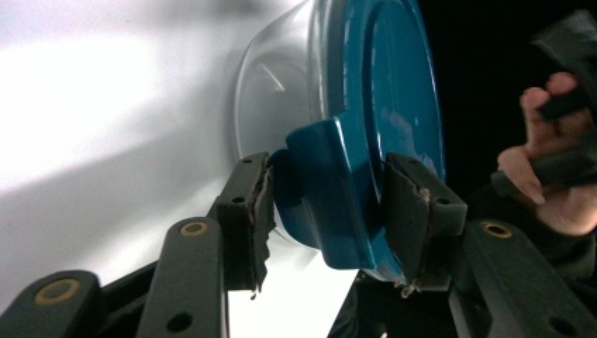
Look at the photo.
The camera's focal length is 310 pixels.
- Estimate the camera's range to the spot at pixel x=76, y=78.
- About 98 mm from the camera.
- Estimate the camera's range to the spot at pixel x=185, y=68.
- About 132 mm from the camera.
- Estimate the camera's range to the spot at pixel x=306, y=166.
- About 93 mm from the camera.
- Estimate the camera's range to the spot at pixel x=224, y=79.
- About 149 mm from the camera.
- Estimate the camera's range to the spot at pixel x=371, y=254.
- About 95 mm from the camera.
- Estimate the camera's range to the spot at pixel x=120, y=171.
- About 104 mm from the camera.
